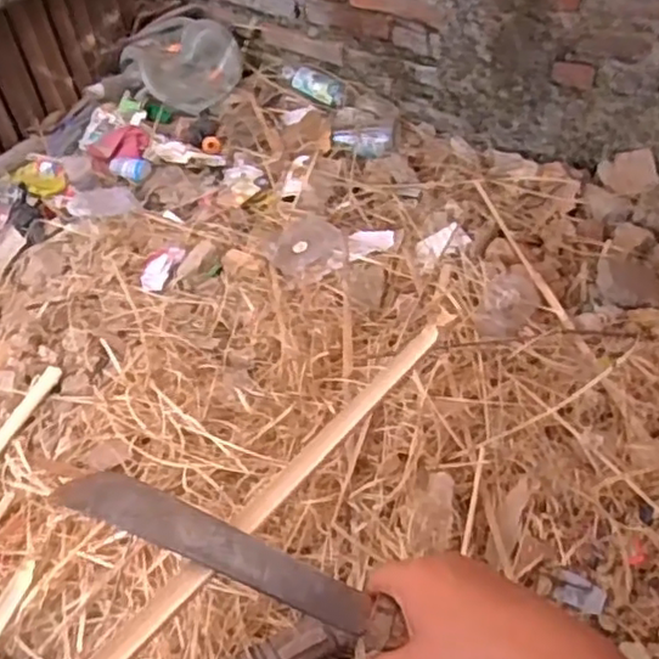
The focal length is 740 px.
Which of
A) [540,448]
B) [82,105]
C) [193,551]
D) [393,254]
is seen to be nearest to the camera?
[193,551]

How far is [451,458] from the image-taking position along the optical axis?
91.6 cm

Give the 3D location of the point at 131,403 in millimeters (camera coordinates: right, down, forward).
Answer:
(-264, 98, 980)

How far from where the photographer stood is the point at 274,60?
156.9 centimetres

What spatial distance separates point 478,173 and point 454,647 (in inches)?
40.50

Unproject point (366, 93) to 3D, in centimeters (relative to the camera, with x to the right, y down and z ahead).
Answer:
(7.2, -46.4, 145.2)

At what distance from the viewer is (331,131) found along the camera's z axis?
1421 millimetres

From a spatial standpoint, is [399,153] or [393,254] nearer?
[393,254]

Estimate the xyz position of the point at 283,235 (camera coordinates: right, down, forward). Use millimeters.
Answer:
(-76, -156, 1223)

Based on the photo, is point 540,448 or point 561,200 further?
point 561,200

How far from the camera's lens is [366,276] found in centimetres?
112.4

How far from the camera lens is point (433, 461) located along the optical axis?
0.902 m

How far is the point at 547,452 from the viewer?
891 millimetres

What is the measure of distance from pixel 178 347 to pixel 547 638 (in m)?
0.787

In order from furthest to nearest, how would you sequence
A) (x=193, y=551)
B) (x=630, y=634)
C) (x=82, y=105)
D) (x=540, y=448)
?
(x=82, y=105)
(x=540, y=448)
(x=630, y=634)
(x=193, y=551)

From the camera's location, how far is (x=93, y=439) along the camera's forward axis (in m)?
0.971

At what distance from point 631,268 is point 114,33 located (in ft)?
3.799

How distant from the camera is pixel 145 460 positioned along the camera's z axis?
93.0cm

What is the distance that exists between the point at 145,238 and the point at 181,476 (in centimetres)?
49.8

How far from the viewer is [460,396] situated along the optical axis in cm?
95.7

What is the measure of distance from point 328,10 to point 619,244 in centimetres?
72.7

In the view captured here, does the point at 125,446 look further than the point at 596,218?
No

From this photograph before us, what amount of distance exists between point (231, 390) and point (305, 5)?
2.859 feet
